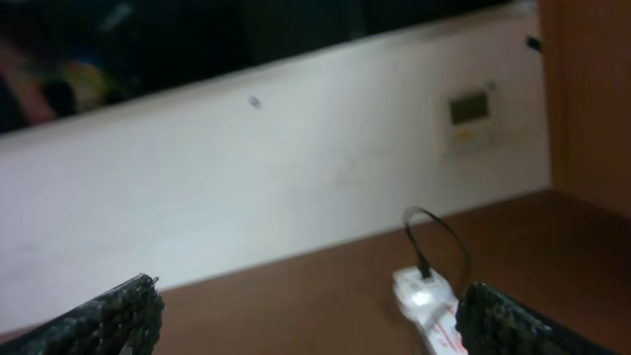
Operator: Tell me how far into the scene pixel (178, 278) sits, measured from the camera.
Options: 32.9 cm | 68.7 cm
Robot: 68.7 cm
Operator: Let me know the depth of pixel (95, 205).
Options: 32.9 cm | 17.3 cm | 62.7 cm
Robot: 62.7 cm
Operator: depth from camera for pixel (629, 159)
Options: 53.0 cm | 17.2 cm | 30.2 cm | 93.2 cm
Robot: 53.0 cm
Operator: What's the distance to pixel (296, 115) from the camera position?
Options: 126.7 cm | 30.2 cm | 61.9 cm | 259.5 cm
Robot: 61.9 cm
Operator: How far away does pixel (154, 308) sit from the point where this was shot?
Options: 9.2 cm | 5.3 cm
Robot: 9.2 cm
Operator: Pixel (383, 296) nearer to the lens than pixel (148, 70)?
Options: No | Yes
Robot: Yes
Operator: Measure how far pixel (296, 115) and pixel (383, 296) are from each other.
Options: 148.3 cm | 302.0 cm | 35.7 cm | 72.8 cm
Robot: 35.7 cm
